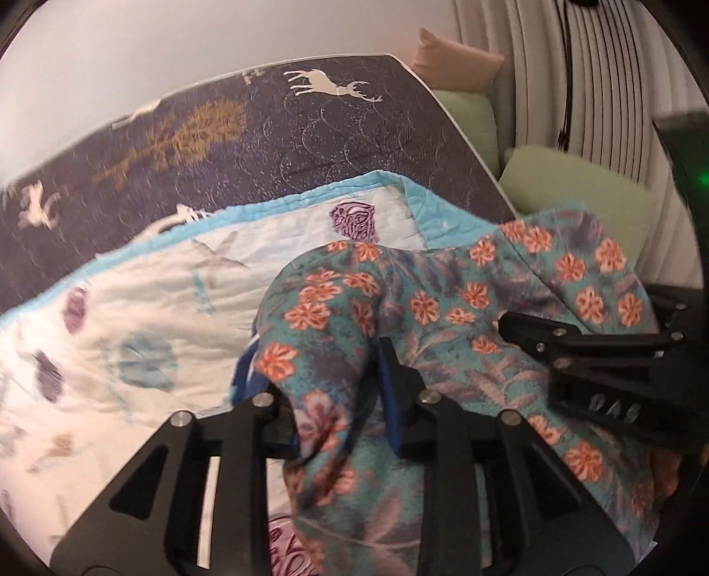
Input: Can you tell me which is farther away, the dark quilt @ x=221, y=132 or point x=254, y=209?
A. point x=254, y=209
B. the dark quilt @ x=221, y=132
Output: B.
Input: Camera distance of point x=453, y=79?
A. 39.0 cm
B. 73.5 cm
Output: B.
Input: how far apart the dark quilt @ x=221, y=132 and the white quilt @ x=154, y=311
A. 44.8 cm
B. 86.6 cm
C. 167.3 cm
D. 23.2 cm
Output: A.
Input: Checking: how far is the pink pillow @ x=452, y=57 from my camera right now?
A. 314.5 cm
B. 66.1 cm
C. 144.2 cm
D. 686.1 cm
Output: B.
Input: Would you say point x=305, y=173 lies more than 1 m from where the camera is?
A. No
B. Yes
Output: A.
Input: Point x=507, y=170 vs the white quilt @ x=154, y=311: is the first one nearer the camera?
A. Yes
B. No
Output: B.
